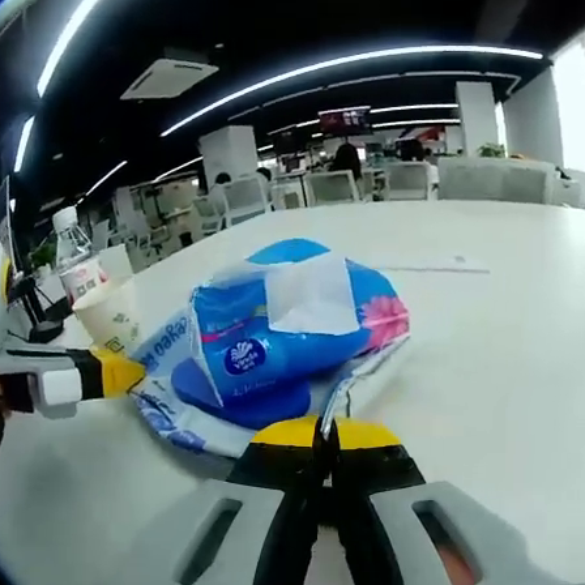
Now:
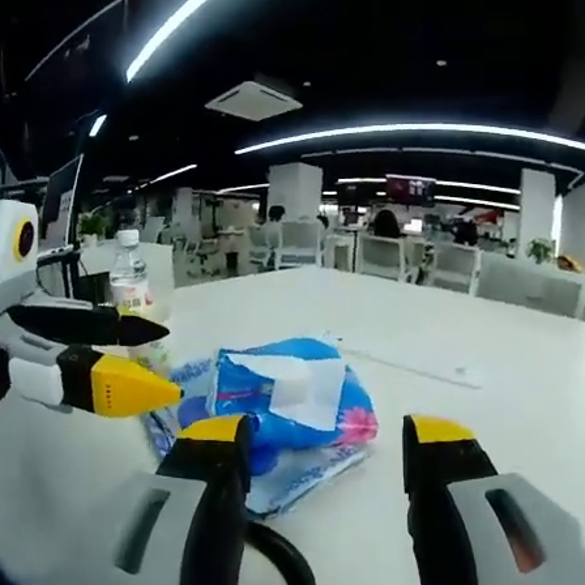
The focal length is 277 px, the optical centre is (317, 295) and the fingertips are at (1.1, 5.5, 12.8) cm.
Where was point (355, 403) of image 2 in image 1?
[371, 293]
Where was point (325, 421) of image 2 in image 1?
[343, 321]
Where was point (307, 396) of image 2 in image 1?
[310, 293]
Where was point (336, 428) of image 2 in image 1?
[360, 328]
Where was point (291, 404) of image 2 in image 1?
[293, 308]
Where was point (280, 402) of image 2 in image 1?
[278, 312]
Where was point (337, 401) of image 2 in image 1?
[352, 296]
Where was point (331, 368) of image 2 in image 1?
[331, 263]
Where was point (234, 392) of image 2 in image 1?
[222, 328]
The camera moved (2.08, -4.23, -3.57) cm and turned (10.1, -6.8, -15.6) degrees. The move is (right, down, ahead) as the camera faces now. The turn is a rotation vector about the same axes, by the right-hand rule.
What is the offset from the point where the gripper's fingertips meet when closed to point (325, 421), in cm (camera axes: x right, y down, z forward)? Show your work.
In image 1: (343, 321)
Lens distortion: small
Corrected for the turn = (343, 321) rotated by (-10.1, 6.8, 15.6) degrees = (363, 383)
Disparity in x = 363 − 325 = 38 px
Pixels from centre = 363 − 317 = 46 px
Depth = (focal length × move right − pixels from centre × move ahead) / disparity = (277 × 2.08 − 46 × (-3.57)) / 38 = (576.16 − (-164.22)) / 38 = 740.38 / 38 = 19.5 cm
Right of the camera ≈ 0.6 cm
Down from the camera ≈ 9.6 cm
From the fingertips = (right, down, depth) − fingertips = (0.6, 9.6, 19.5) − (1.1, 5.5, 12.8) = (-0.5, 4.1, 6.7) cm
Is that point where the fingertips would close? no
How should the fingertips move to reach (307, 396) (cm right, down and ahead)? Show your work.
In image 1: (310, 293)
Lens distortion: too large to triangulate
Depth by eye ≈ 20.3 cm
Right of the camera ≈ -0.8 cm
Down from the camera ≈ 7.8 cm
From the fingertips = (right, down, depth) − fingertips = (-0.8, 7.8, 20.3) − (1.1, 5.5, 12.8) = (-1.9, 2.3, 7.5) cm
Is that point where the fingertips would close? no
